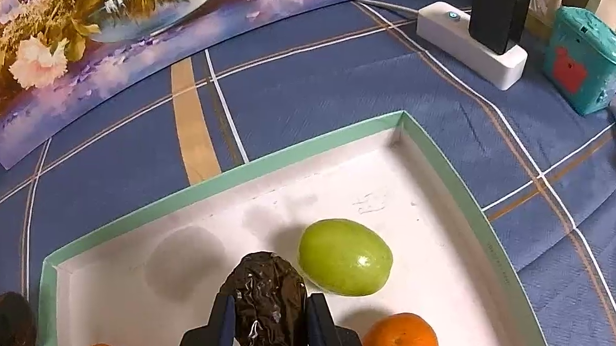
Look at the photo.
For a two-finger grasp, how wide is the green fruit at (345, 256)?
1.9 inches.

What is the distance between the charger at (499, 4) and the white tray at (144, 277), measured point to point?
13.6 inches.

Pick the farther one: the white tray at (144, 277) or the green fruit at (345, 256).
The white tray.

